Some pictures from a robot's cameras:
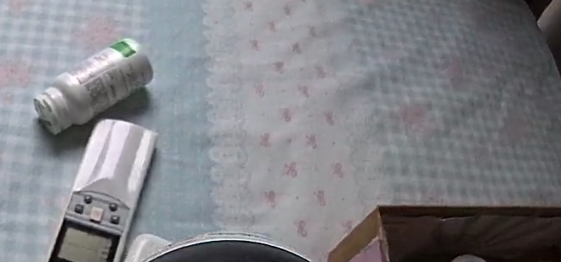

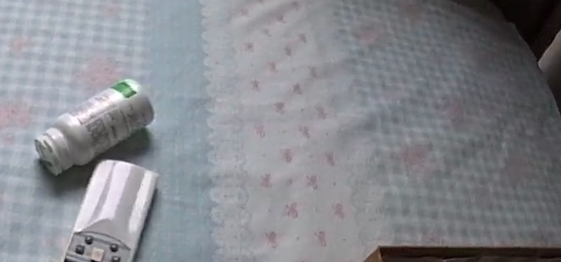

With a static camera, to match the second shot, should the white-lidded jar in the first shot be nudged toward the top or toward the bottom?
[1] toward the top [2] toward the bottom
2
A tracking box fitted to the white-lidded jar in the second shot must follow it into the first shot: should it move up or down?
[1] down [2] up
2
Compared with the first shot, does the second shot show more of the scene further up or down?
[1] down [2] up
2
